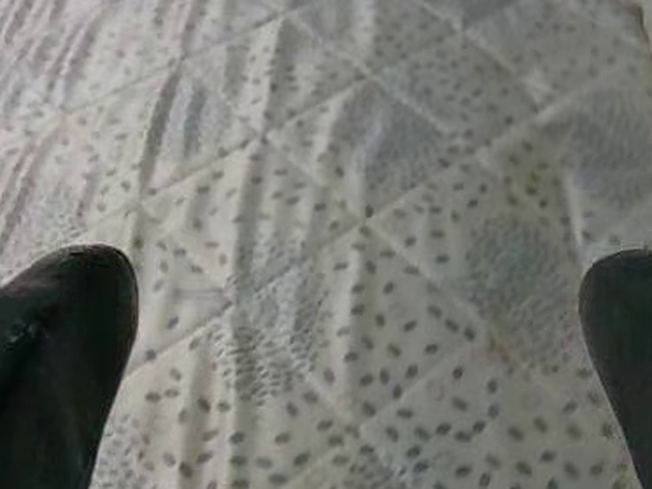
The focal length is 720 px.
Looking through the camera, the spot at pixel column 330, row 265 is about 426mm away.
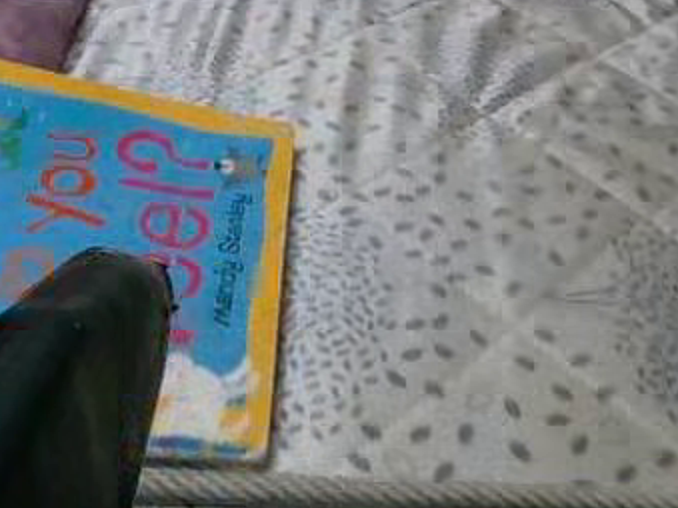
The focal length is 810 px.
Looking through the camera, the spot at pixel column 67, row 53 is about 413mm away.
